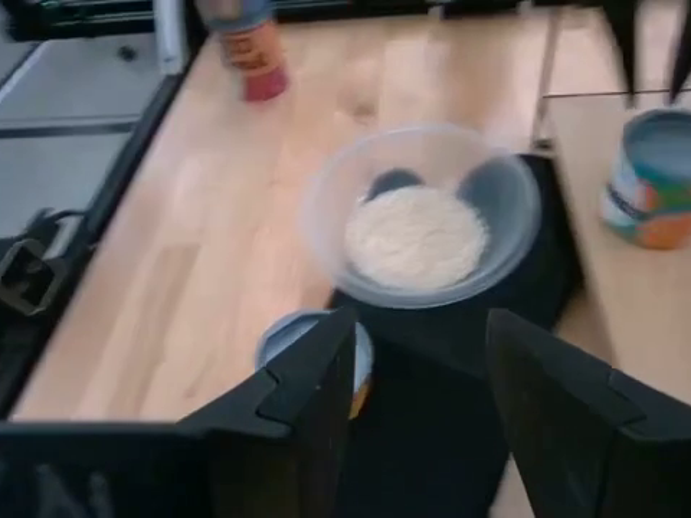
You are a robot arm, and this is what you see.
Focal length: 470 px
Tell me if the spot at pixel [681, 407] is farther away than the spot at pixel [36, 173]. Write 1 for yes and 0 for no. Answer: 0
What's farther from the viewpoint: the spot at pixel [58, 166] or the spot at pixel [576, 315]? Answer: The spot at pixel [58, 166].
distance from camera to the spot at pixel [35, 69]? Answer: 222.0 cm.
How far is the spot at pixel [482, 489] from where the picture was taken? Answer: 23.4 cm.
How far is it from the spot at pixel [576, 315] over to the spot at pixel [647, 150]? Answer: 11.4 cm.
